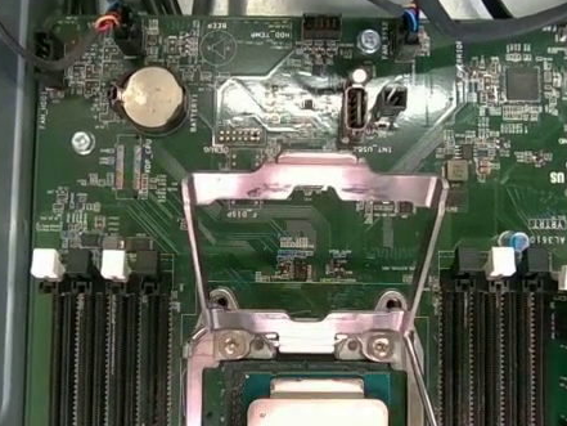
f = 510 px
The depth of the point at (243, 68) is seventeen centimetres.
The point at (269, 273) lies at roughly seventeen centimetres from the camera.
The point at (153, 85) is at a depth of seventeen centimetres.
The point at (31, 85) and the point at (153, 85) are four centimetres apart.
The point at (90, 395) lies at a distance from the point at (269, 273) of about seven centimetres.
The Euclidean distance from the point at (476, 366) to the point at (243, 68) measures twelve centimetres.
